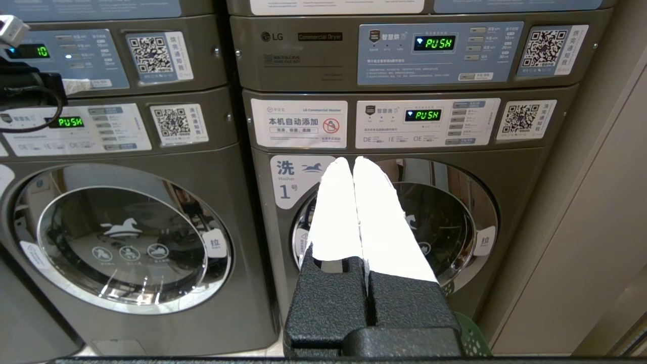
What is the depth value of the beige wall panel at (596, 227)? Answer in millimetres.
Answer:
786 millimetres
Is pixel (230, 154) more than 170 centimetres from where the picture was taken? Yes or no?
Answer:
no
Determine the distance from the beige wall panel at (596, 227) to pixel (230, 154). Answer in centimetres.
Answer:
88.2 centimetres
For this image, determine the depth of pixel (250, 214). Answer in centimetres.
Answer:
84.0 centimetres
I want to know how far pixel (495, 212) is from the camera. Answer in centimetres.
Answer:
78.7 centimetres
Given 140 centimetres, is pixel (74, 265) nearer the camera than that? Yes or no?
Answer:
yes
